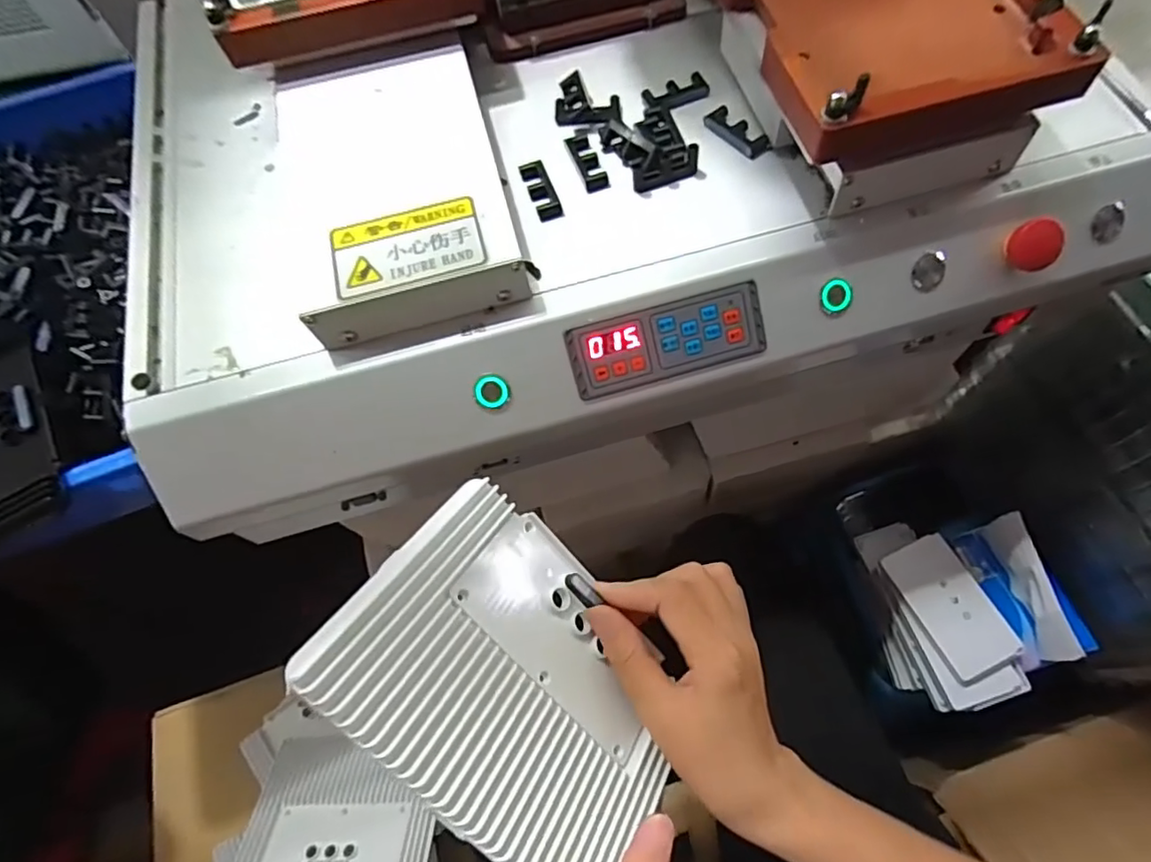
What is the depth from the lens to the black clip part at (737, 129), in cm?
37.8
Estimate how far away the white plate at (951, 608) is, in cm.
59.9
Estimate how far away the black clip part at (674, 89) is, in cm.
39.2
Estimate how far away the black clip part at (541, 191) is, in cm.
36.1
